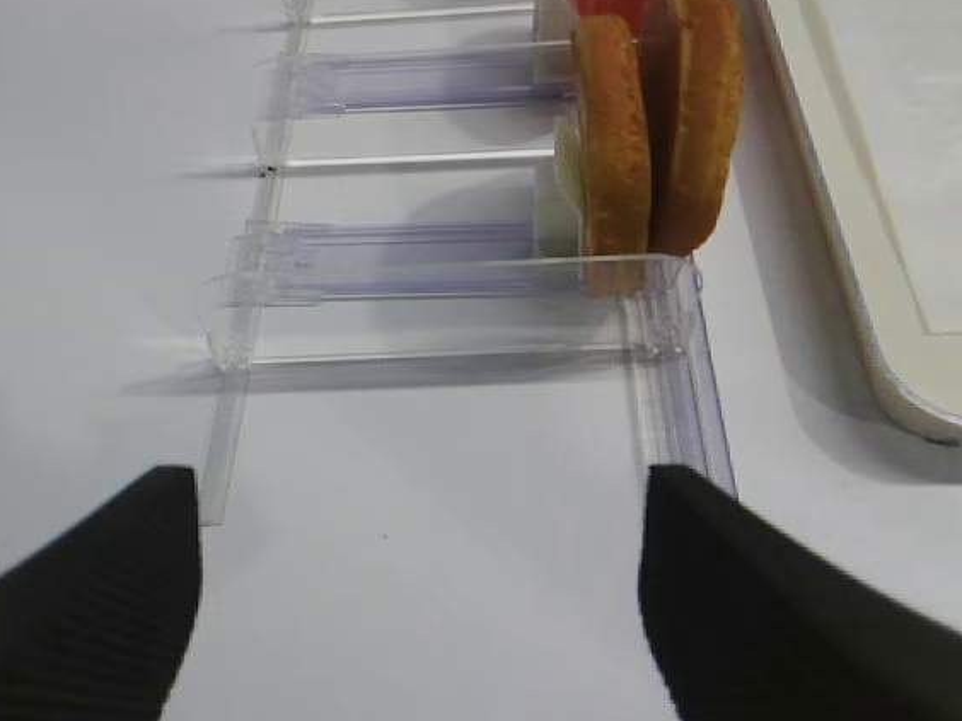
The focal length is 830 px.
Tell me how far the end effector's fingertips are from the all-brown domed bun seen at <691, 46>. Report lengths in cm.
about 19.4 cm
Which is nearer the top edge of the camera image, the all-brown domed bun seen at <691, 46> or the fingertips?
the all-brown domed bun seen at <691, 46>
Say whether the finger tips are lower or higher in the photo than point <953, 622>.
higher
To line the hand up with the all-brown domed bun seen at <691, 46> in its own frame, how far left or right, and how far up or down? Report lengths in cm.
right: 8.4 cm / up: 5.7 cm
